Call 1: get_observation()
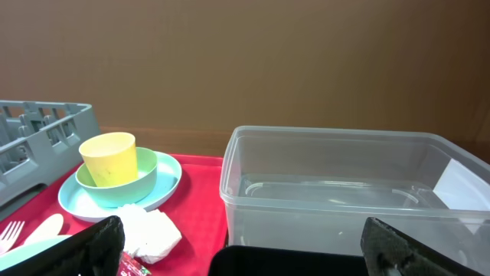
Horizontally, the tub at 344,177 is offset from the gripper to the right.
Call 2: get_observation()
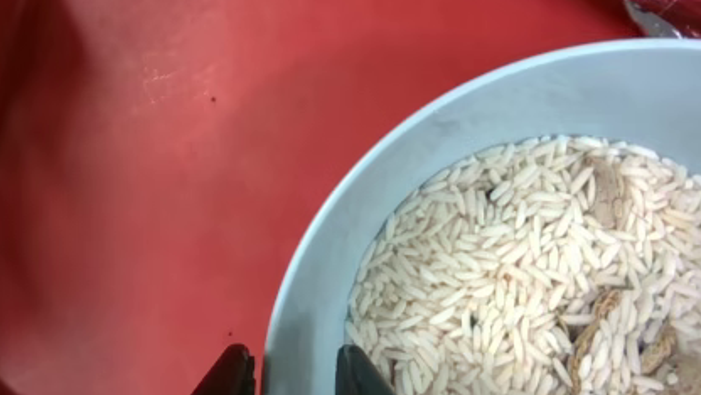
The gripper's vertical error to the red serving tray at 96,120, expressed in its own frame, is 1.9 cm up.
